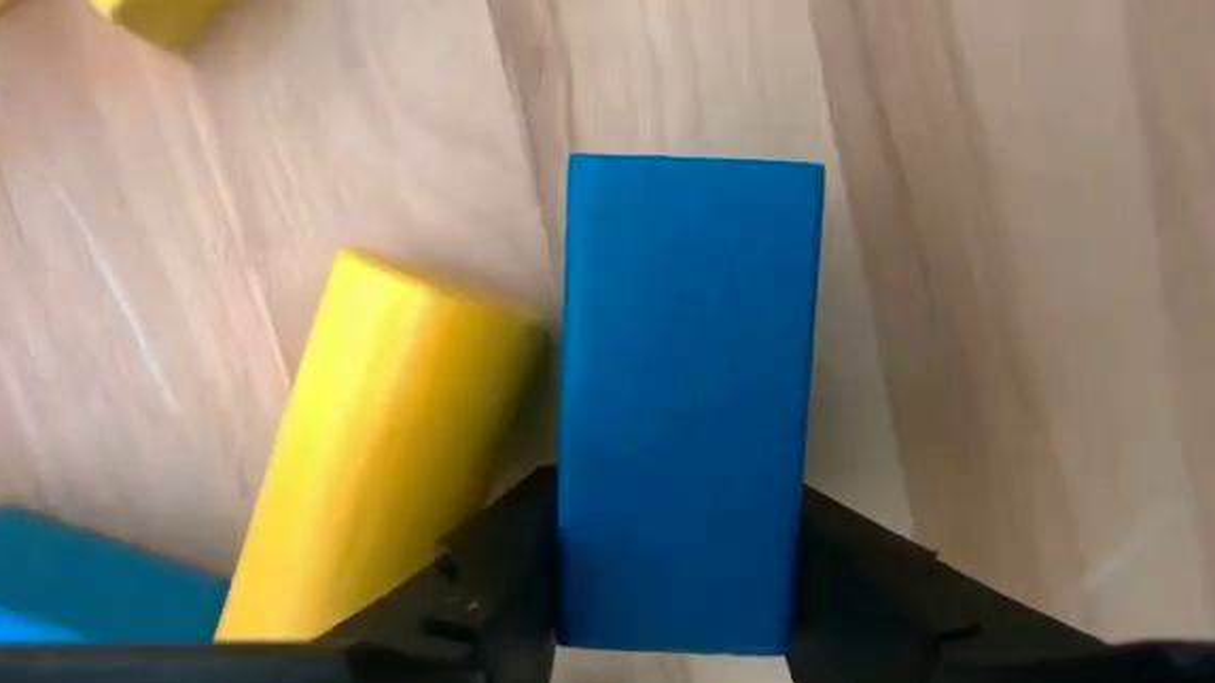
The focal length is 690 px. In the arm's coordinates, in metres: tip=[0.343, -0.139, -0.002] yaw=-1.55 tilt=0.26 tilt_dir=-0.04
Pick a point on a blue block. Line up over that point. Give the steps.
Blue block: pixel (688, 393)
Going straight down, the gripper lands at: (673, 508)
Gap right in the image ≈ -0.001 m
Gap up in the image ≈ 0.021 m
Image right, in the arm's axes = (cos(yaw), sin(yaw)) = (cos(-1.55), sin(-1.55)) = (0.021, -1.000)
Image up, in the arm's axes = (-sin(yaw), cos(yaw)) = (1.000, 0.021)
Move = gap right × image right + gap up × image up = -0.001 × (0.021, -1.000) + 0.021 × (1.000, 0.021) = (0.021, 0.001) m
Target = tip + move = (0.343, -0.139) + (0.021, 0.001) = (0.364, -0.138) m
Distance to move = √(0.021² + 0.001²) = 0.021 m
Lined up before moving (within 0.02 m)? 0.021 ≥ 0.02, so no
